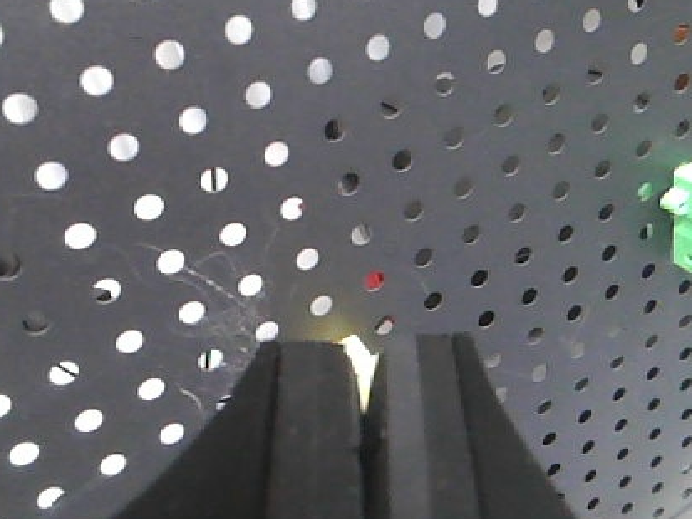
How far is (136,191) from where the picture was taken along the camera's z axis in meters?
0.19

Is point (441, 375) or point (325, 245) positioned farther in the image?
point (325, 245)

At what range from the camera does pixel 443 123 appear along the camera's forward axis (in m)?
0.22

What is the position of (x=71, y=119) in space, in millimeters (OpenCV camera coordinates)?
(-58, -30, 175)

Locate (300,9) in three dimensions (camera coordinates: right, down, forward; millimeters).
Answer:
(-10, -57, 185)

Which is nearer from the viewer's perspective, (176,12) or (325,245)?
(176,12)

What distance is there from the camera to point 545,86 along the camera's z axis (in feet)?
0.74

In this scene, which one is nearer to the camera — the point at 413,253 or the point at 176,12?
the point at 176,12

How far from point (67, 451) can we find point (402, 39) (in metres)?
0.13

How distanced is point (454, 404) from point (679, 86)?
0.20m

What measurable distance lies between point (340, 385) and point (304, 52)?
0.11 meters

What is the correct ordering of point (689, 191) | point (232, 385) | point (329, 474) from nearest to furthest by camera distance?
1. point (329, 474)
2. point (232, 385)
3. point (689, 191)

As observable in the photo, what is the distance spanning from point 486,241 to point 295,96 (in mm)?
79

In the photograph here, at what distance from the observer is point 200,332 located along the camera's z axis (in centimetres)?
21.3

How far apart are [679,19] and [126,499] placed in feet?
0.68

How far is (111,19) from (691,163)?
18.2cm

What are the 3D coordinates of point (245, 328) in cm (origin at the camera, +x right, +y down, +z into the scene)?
(-2.6, 1.8, 21.9)

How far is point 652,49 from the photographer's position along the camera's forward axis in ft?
0.78

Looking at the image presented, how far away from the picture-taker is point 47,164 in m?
0.18

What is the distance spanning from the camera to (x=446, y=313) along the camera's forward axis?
0.808 feet

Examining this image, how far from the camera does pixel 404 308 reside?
23.8 centimetres

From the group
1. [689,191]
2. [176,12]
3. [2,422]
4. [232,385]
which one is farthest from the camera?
[689,191]

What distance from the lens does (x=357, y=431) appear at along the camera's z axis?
0.09 metres
